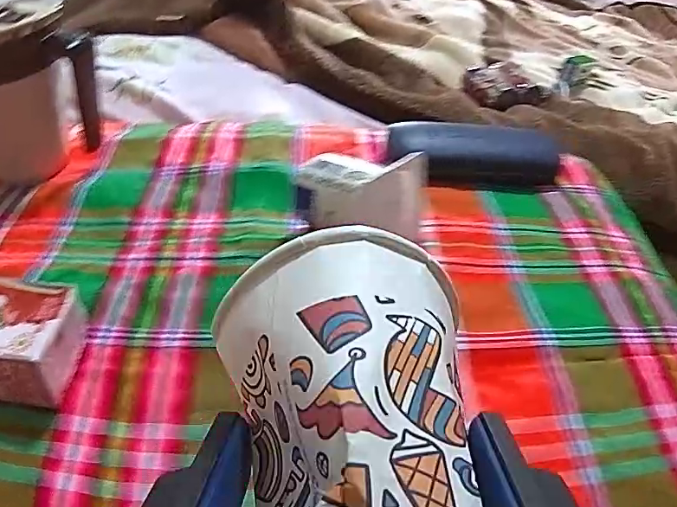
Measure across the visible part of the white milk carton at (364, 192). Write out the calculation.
Real size ~ 7.5 cm
Opposite edges: (297, 186), (423, 199)
Size in the image = sqrt((423 - 297)**2 + (199 - 186)**2) = 127 px
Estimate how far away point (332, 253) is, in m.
0.112
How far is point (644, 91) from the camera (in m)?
0.876
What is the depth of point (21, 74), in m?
0.286
